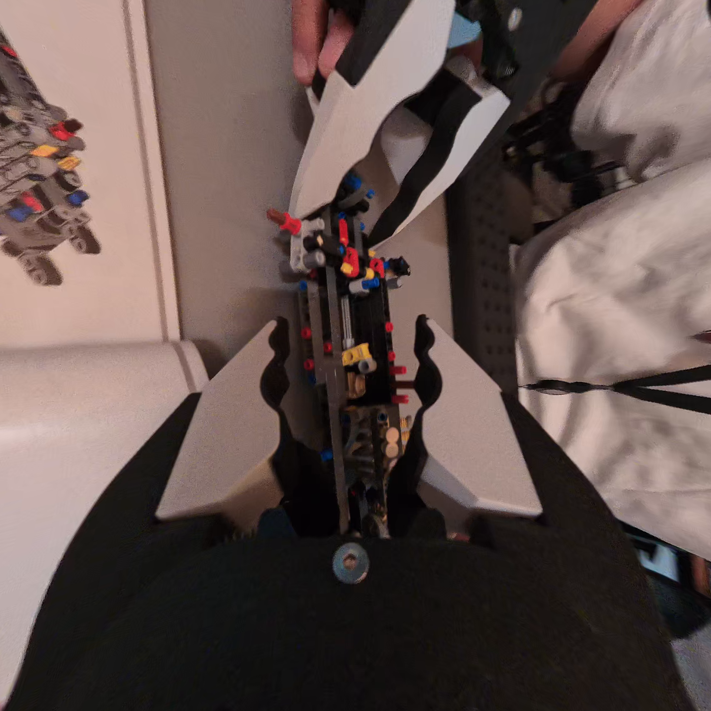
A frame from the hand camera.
How far is the worktop at (227, 161) from me, looking through this camera (centimeters)? approx. 15.5 centimeters
Find the depth of the long lego model at (346, 346). Use centimeters. approx. 16.8 centimeters
Is the open manual at (57, 215) set back farther from the camera than pixel (178, 439)? yes
